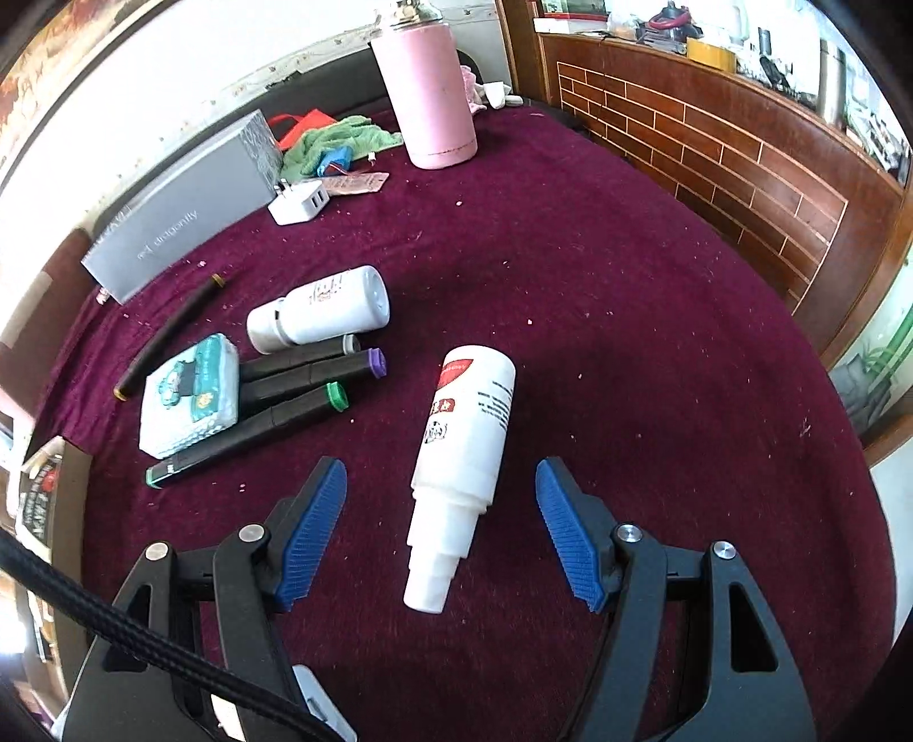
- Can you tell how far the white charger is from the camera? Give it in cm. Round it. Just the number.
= 26
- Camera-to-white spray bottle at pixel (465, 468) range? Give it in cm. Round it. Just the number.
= 11
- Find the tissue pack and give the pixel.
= (191, 394)
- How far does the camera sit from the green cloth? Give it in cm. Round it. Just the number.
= 35
